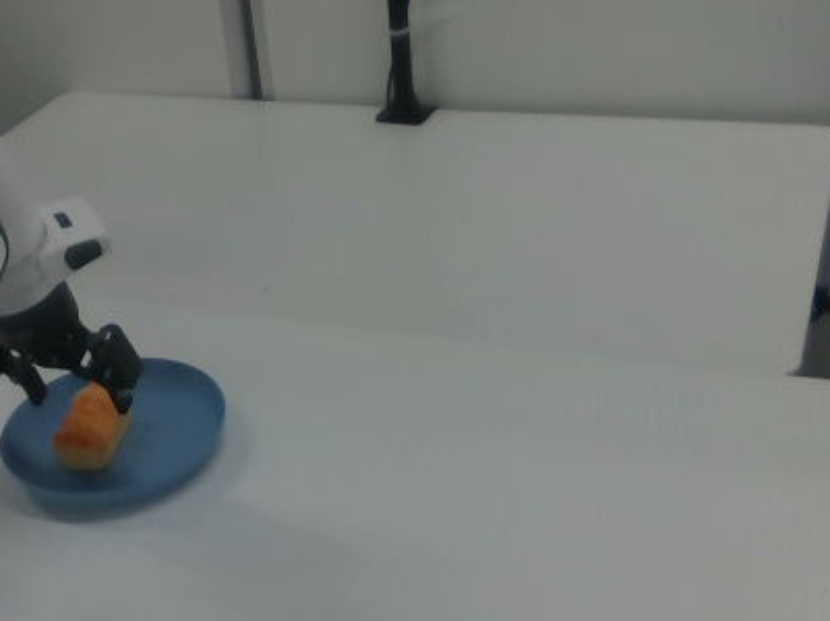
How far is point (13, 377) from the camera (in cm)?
116.4
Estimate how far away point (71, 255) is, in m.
1.032
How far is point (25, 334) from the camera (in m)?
1.059
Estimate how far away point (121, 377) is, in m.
1.111
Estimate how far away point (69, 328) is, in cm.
108.2
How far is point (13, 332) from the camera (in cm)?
105.8
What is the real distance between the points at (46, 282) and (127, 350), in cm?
11.1
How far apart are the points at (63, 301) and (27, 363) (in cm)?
8.8
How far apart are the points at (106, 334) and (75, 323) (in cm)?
2.8
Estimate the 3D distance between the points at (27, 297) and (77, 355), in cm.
9.6
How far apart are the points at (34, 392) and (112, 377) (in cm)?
10.2
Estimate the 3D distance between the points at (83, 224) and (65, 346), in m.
0.119
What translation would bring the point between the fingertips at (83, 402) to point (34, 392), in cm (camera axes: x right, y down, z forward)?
-4.7, -1.0, 0.0
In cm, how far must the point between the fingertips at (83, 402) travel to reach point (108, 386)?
6.9
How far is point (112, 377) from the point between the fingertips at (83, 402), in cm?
7.3
